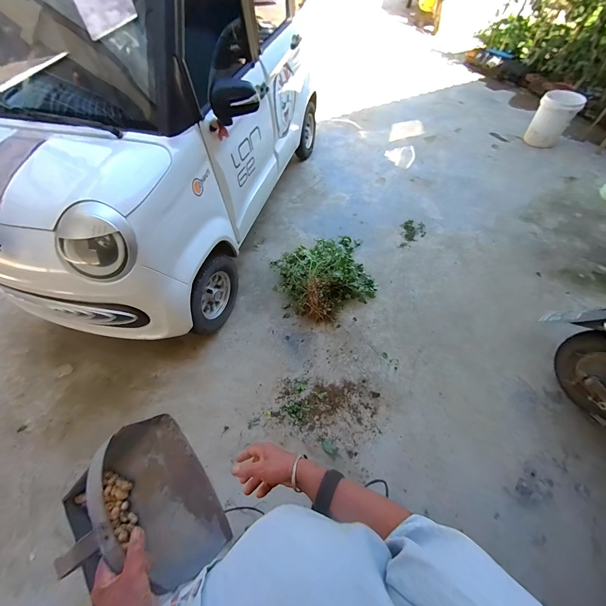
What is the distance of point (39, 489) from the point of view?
46.32 inches

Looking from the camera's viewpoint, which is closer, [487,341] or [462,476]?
[462,476]

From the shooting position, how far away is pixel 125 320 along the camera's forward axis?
4.014 ft

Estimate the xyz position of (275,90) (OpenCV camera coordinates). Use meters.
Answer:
(-0.160, -1.258, 1.675)

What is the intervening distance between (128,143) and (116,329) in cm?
76.6

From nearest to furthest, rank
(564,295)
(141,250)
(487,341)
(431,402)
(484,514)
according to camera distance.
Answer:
1. (141,250)
2. (484,514)
3. (431,402)
4. (487,341)
5. (564,295)

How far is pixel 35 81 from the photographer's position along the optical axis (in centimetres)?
140.6

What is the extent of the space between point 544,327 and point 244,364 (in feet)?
5.53

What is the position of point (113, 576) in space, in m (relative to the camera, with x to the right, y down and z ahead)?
(-0.260, 0.374, 0.386)

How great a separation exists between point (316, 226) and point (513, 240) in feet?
4.74

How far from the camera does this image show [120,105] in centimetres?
159.3

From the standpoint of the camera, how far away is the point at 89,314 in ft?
4.03

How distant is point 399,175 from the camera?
246.9cm

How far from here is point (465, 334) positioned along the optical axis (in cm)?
164.2

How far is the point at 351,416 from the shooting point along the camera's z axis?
4.536 ft

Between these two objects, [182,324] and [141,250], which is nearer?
[141,250]

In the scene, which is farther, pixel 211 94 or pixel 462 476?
pixel 462 476

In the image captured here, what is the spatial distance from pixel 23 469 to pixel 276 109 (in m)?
2.24

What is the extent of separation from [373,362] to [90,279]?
1336 millimetres

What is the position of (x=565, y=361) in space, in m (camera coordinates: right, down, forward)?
(1.365, 0.302, 1.465)

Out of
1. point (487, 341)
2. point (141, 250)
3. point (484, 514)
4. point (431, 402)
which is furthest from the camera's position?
point (487, 341)

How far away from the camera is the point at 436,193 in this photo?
2.30 meters

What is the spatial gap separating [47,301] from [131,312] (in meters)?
0.35
